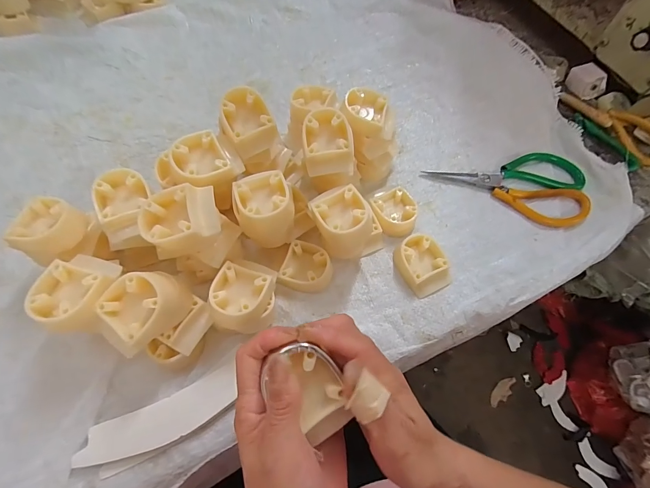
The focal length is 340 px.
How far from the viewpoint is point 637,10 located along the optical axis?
41.4cm

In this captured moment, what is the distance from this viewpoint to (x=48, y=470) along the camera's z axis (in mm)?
272

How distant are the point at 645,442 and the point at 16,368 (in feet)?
4.069

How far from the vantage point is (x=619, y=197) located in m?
0.402

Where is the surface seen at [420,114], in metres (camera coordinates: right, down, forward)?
(0.132, -0.179, 0.466)

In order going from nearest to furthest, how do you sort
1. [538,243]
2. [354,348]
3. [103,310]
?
1. [354,348]
2. [103,310]
3. [538,243]

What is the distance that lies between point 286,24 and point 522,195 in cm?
43.8

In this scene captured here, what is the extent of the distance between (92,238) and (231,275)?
0.442ft

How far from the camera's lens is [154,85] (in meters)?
0.471

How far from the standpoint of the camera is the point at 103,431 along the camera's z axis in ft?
0.914

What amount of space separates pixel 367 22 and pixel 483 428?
1025 mm

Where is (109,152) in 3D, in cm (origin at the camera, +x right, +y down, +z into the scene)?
(-26.8, -11.3, 41.7)

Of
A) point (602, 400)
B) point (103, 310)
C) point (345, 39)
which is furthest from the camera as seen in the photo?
point (602, 400)

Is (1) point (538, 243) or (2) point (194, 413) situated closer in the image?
(2) point (194, 413)

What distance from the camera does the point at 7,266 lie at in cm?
34.8

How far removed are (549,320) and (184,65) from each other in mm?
1210

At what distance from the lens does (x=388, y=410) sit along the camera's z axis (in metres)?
0.195

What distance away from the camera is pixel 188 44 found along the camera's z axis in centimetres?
50.6

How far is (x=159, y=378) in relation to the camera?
30.6 centimetres

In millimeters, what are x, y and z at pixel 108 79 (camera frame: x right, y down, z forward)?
(-305, -232, 473)

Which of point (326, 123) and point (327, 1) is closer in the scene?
point (326, 123)

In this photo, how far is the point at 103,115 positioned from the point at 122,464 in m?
0.412

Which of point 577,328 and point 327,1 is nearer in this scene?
point 327,1
